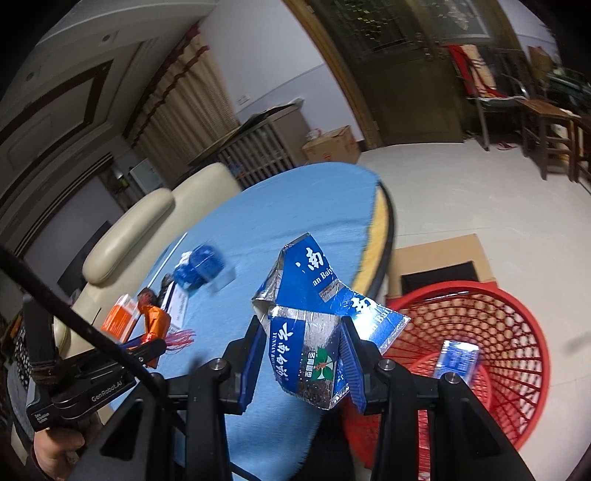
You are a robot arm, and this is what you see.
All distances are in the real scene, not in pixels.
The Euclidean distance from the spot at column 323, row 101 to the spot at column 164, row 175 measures 3.4 meters.
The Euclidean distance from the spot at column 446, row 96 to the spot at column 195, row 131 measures 3.4 meters.
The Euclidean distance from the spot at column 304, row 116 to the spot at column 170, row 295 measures 2.6 meters.
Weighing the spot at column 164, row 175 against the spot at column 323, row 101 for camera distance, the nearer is the spot at column 323, row 101.
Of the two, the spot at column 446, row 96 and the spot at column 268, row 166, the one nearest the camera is the spot at column 446, row 96.
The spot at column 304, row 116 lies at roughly 2.3 meters from the camera.
